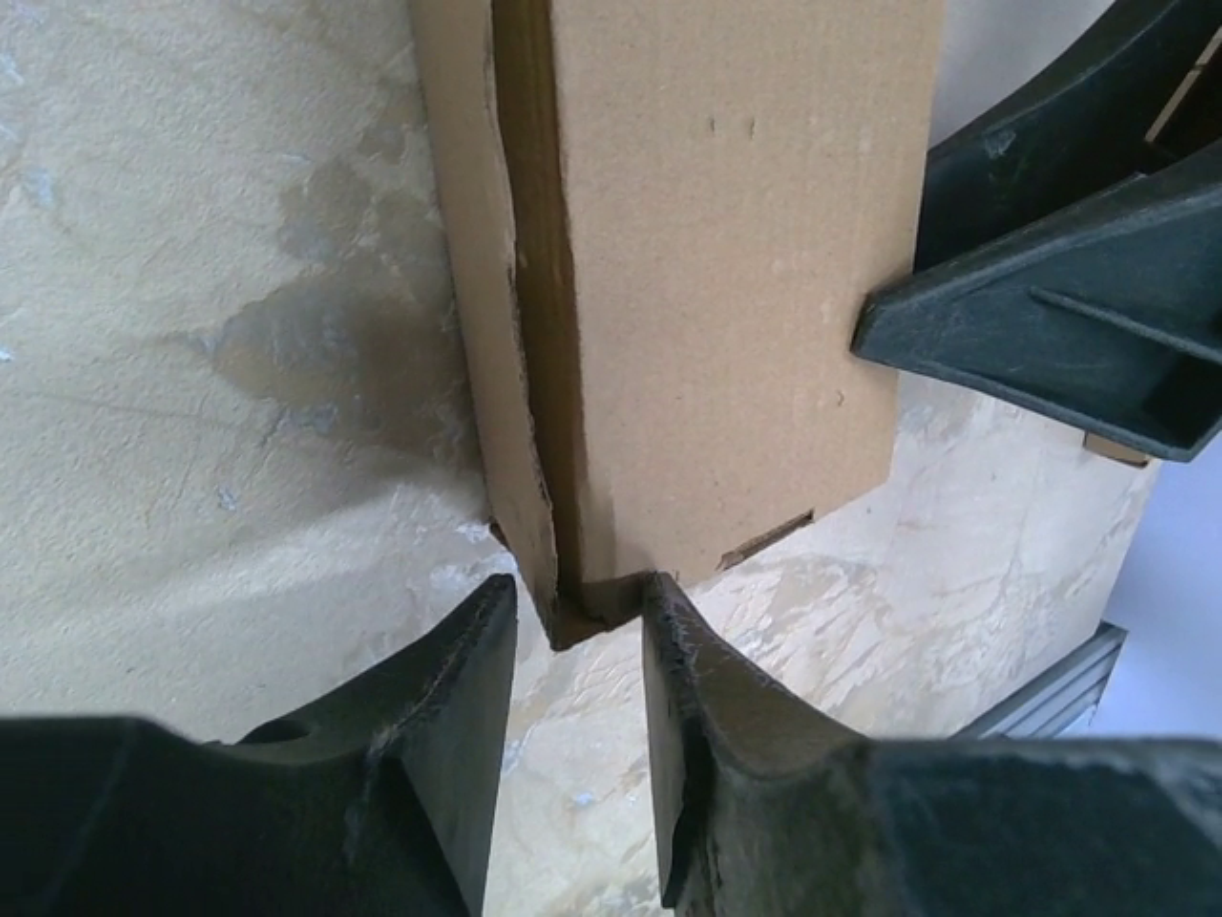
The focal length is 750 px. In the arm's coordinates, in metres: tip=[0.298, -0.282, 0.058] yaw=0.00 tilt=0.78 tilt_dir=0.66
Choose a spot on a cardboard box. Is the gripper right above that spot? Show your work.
Cardboard box: pixel (680, 180)
Where the gripper would land: (579, 589)
Gap right in the image ≈ 0.012 m
Gap up in the image ≈ 0.077 m
Image right, in the arm's axes = (cos(yaw), sin(yaw)) = (cos(0.00), sin(0.00)) = (1.000, 0.000)
Image up, in the arm's axes = (-sin(yaw), cos(yaw)) = (0.000, 1.000)
Move = gap right × image right + gap up × image up = 0.012 × (1.000, 0.000) + 0.077 × (0.000, 1.000) = (0.012, 0.077) m
Goal = tip + move = (0.298, -0.282) + (0.012, 0.077) = (0.310, -0.205) m
Length of the move = √(0.012² + 0.077²) = 0.078 m
Lined up (within 0.02 m)? 0.078 ≥ 0.02, so no
